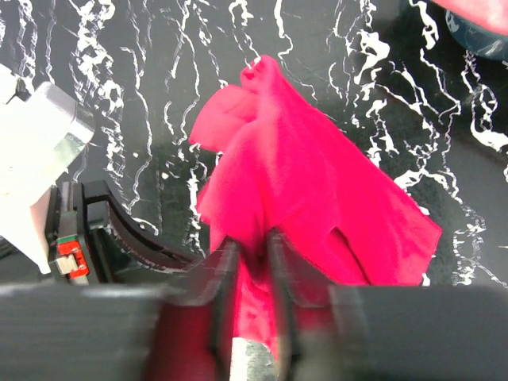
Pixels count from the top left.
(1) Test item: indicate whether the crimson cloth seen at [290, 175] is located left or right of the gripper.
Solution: right
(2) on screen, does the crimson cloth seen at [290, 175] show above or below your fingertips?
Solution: above
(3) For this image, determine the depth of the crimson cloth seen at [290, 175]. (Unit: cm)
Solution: 14.5 centimetres
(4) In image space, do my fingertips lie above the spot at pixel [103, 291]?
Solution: yes
